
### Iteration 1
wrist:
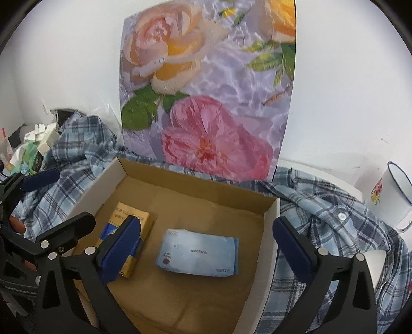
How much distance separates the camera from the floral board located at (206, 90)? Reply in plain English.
7.6 in, roughly.
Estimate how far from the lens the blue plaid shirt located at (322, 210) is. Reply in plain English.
The camera is 5.7 in from the blue plaid shirt located at (322, 210).
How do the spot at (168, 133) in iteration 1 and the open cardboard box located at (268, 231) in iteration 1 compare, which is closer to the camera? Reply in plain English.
The open cardboard box located at (268, 231) in iteration 1, I think.

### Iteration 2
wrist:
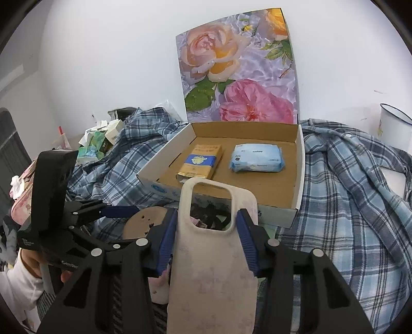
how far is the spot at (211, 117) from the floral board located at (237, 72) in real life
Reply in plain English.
5.3 in or so.
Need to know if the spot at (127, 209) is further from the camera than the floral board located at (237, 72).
No
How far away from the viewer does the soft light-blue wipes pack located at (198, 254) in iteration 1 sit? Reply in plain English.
I'd estimate 5.3 in.
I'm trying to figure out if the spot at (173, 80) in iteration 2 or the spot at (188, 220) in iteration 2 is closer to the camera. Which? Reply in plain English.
Pretty sure it's the spot at (188, 220) in iteration 2.
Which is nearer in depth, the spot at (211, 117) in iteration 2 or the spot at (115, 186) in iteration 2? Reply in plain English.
The spot at (115, 186) in iteration 2 is the nearer one.
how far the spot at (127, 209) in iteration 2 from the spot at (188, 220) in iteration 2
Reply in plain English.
approx 5.5 in
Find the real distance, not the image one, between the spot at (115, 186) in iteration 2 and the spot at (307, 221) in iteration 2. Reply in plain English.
14.2 in or so.
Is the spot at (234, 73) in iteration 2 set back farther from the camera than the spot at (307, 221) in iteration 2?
Yes
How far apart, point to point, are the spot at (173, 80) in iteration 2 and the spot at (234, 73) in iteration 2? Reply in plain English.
9.2 in
